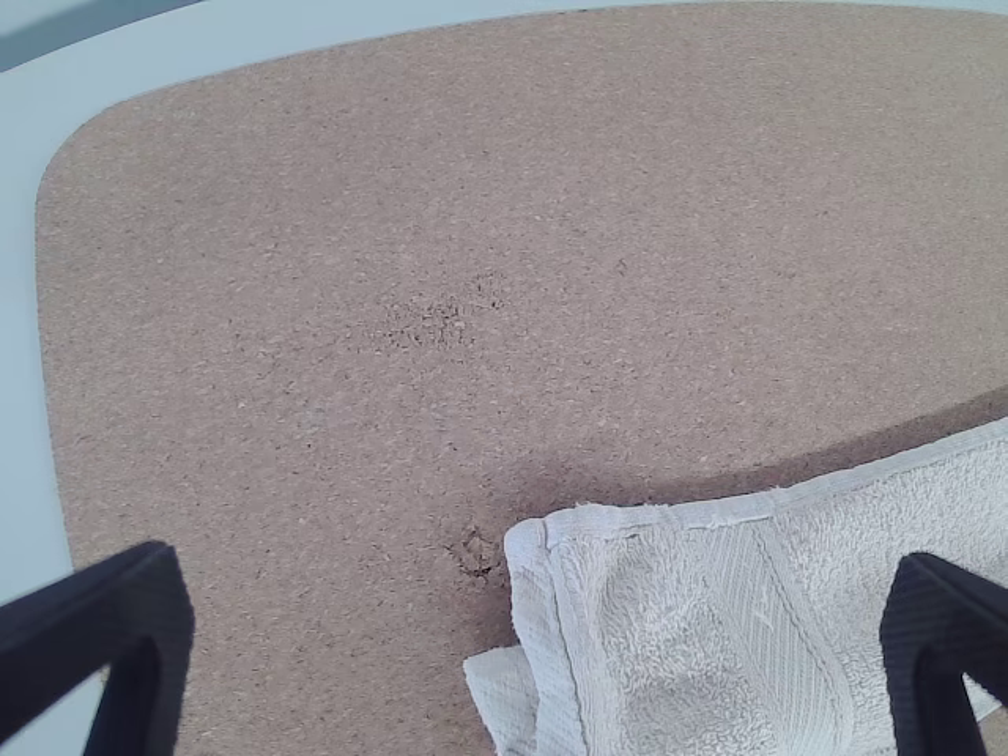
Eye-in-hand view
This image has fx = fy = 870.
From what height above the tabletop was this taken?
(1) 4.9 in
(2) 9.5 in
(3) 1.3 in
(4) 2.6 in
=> (2)
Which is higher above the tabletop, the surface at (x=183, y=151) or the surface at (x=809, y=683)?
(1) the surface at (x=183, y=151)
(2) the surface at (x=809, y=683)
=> (2)
